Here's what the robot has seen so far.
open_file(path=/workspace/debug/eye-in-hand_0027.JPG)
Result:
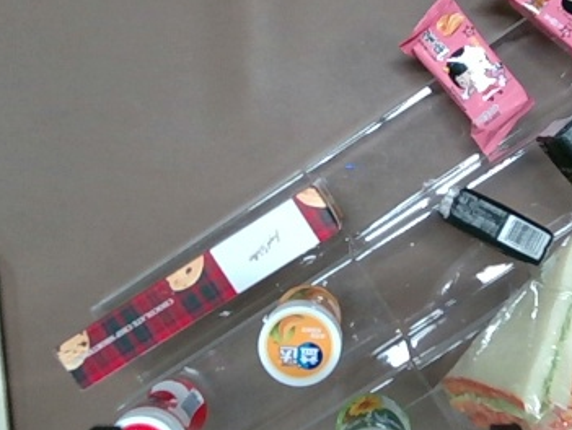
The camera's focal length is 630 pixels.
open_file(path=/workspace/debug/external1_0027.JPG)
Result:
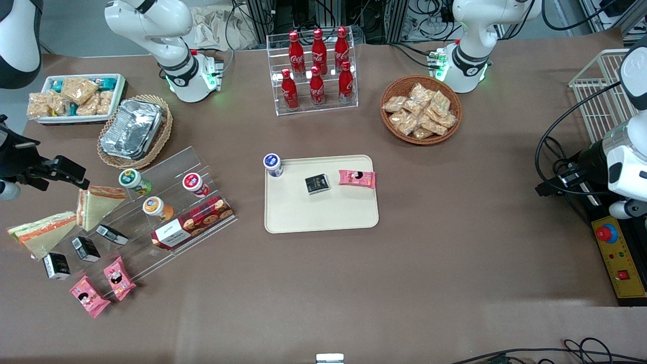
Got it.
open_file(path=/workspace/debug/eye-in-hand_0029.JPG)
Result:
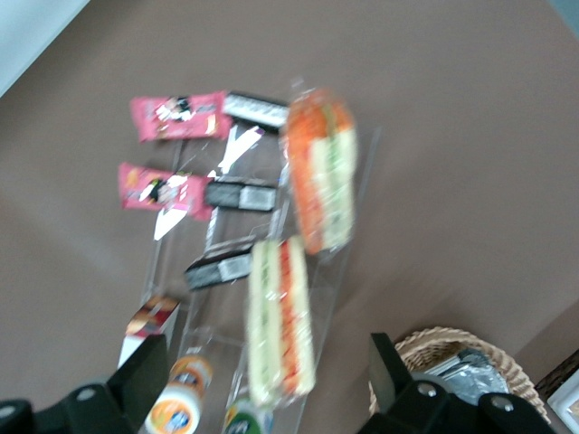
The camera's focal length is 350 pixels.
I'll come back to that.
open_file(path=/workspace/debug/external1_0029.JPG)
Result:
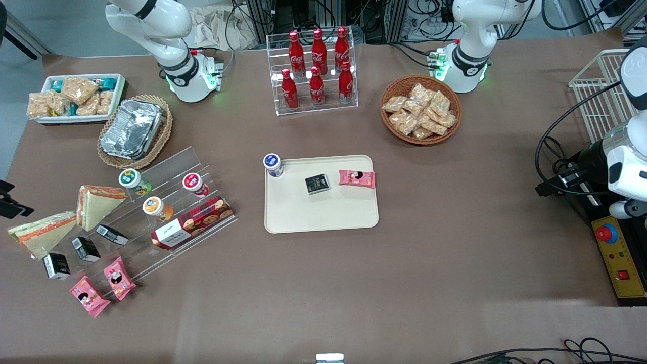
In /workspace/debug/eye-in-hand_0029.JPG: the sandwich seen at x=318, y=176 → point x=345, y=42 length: 300 mm
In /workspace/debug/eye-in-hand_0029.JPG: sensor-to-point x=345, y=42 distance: 479 mm
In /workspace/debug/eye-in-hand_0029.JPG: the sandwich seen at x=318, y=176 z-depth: 271 mm
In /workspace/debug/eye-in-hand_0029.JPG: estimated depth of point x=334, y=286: 515 mm
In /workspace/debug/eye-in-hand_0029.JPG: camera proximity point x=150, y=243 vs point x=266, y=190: Point x=266, y=190
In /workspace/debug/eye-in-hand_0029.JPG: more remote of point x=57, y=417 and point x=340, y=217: Point x=340, y=217
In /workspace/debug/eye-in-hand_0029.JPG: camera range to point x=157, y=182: 434 mm
